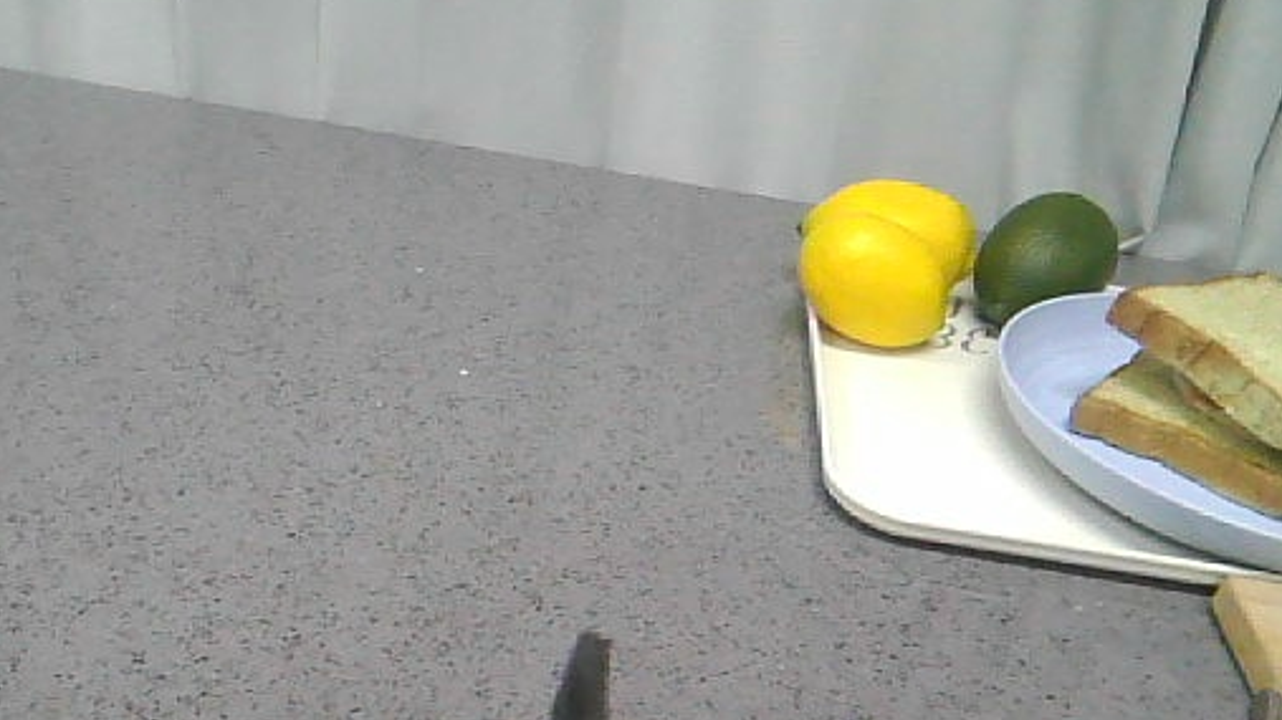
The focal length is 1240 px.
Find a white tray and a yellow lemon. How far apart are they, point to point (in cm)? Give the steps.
White tray: at (924, 456), depth ≈ 55.7 cm
Yellow lemon: at (873, 284), depth ≈ 60.4 cm
Offset across the image ≈ 8.7 cm
Depth offset = 60.4 − 55.7 = 4.7 cm
Total distance = √(offset across the image² + depth offset²) = √(8.7² + 4.7²) = 9.9 cm
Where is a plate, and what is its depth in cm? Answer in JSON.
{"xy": [1058, 347], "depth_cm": 62.9}
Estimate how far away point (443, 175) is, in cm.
75.6
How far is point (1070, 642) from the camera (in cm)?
46.7
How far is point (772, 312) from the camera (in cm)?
65.9
